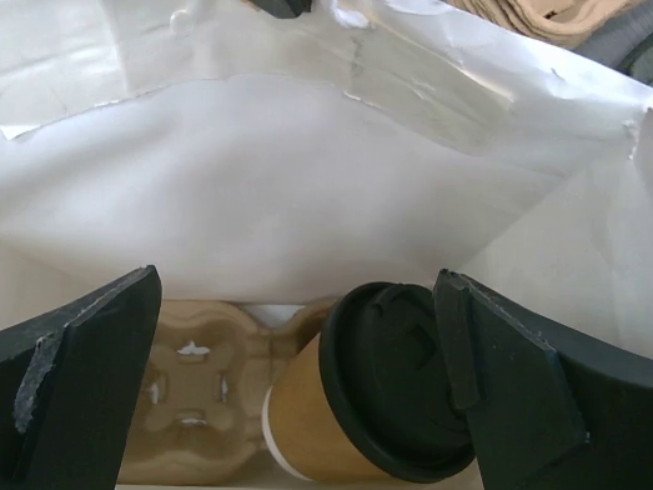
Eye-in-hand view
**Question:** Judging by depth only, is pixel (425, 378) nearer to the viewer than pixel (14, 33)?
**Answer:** no

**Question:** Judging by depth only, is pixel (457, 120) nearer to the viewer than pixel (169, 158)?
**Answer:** yes

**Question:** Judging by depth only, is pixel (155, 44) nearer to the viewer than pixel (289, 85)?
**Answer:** yes

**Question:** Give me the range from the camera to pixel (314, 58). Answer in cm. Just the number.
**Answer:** 13.9

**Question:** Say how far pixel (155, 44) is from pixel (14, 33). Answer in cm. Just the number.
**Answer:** 3.6

